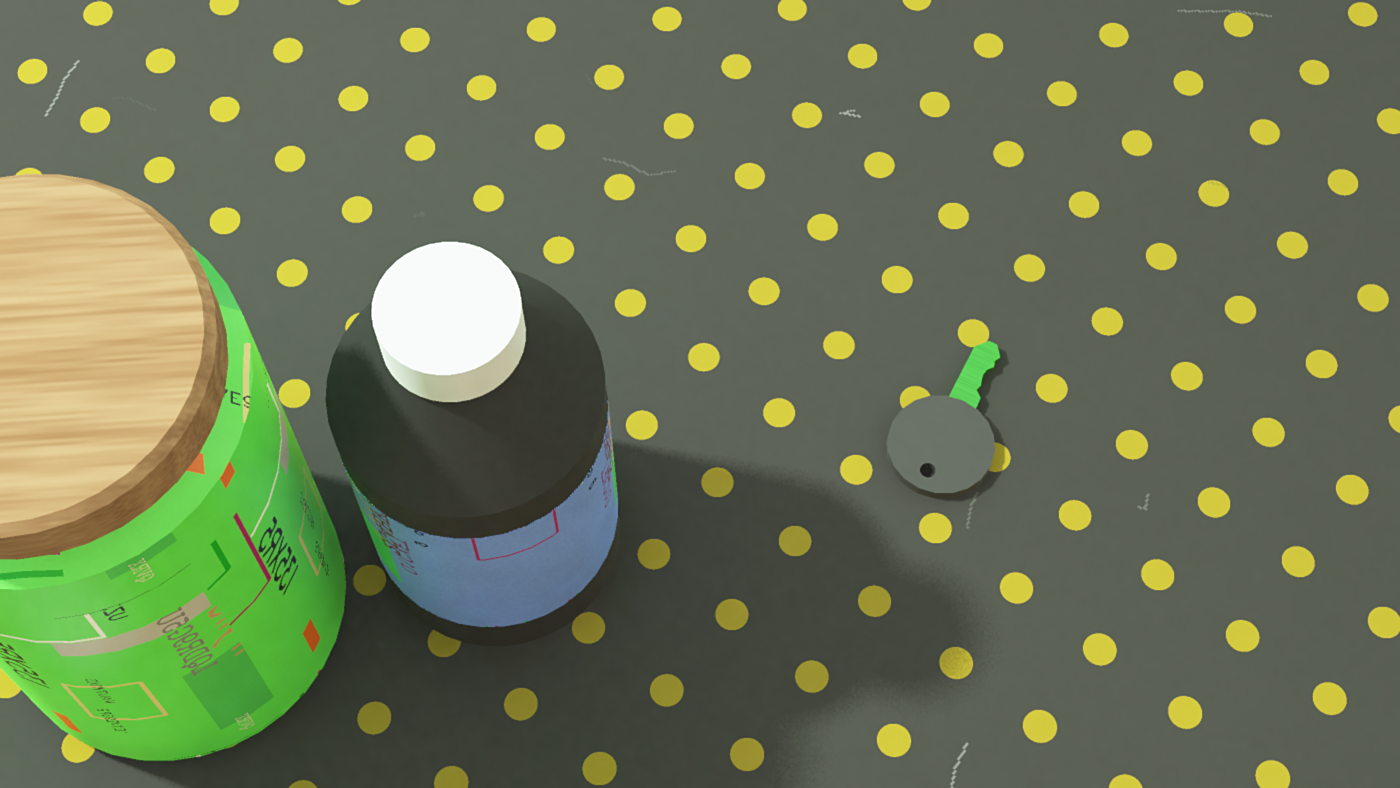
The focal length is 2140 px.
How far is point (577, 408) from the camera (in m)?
0.46
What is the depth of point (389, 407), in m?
0.45
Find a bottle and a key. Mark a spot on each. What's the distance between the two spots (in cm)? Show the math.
Bottle: pixel (478, 445), depth ≈ 44.4 cm
Key: pixel (946, 435), depth ≈ 55.0 cm
Gap across the image ≈ 10.9 cm
Depth gap = 55.0 - 44.4 = 10.6 cm
Distance = √(gap across the image² + depth gap²) = √(10.9² + 10.6²) = 15.2 cm
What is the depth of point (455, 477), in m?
0.45
